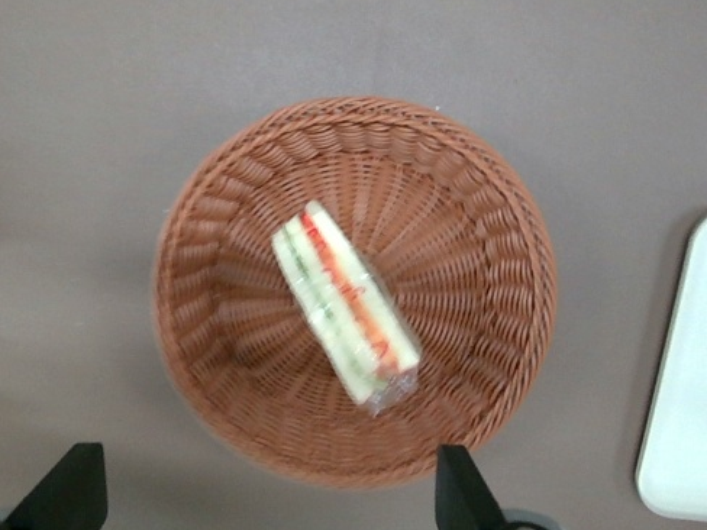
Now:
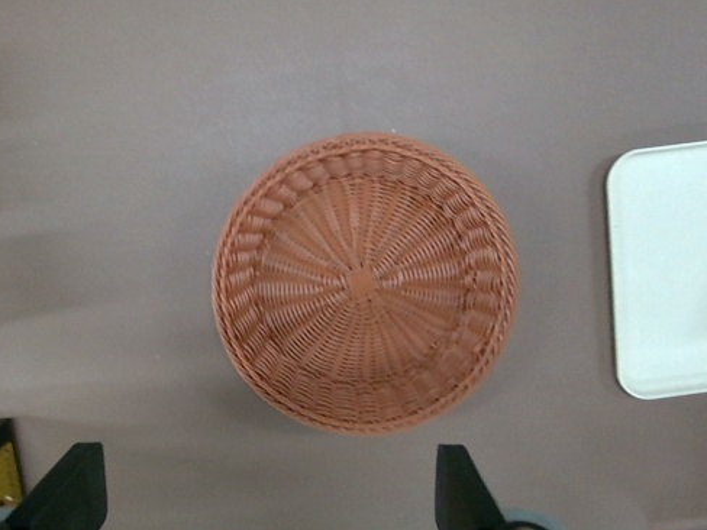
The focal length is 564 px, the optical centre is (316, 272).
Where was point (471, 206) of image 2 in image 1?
[514, 230]
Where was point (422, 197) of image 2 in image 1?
[453, 203]
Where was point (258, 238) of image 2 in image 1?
[232, 207]
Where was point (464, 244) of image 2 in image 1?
[491, 274]
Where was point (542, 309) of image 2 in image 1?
[566, 375]
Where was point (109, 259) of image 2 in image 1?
[40, 190]
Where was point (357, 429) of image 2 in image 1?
[301, 475]
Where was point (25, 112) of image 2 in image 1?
out of view
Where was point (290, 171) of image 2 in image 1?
[289, 130]
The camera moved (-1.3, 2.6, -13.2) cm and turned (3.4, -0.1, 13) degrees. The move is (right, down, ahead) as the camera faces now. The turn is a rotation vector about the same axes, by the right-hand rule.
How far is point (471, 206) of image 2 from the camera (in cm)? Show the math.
In image 1: (514, 230)
Lens distortion: small
Corrected for the turn = (514, 230) rotated by (-3.4, 0.1, -13) degrees = (503, 220)
Disparity in x = 503 − 471 = 32 px
Pixels from centre = 503 − 316 = 187 px
Depth = (focal length × move right − pixels from centre × move ahead) ÷ disparity = (564 × (-1.3) − 187 × (-13.2)) ÷ 32 = (-733.2 − (-2468.4)) ÷ 32 = 1735.2 ÷ 32 = 54.2 cm
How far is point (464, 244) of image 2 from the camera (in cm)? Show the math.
In image 1: (491, 274)
Lens distortion: small
Corrected for the turn = (491, 274) rotated by (-3.4, 0.1, -13) degrees = (492, 268)
Disparity in x = 492 − 464 = 28 px
Pixels from centre = 492 − 316 = 176 px
Depth = (focal length × move right − pixels from centre × move ahead) ÷ disparity = (564 × (-1.3) − 176 × (-13.2)) ÷ 28 = (-733.2 − (-2323.2)) ÷ 28 = 1590 ÷ 28 = 56.8 cm
